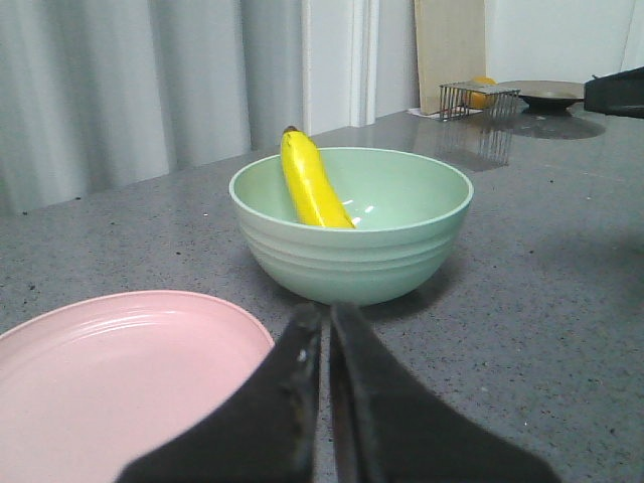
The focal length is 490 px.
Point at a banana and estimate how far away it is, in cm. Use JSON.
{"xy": [318, 205], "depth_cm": 43.3}
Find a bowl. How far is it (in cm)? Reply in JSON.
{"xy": [406, 200], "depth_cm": 47.3}
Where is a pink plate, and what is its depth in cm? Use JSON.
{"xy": [108, 376], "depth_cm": 33.0}
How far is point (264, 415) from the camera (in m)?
0.067
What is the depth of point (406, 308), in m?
0.406
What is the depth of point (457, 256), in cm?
49.0
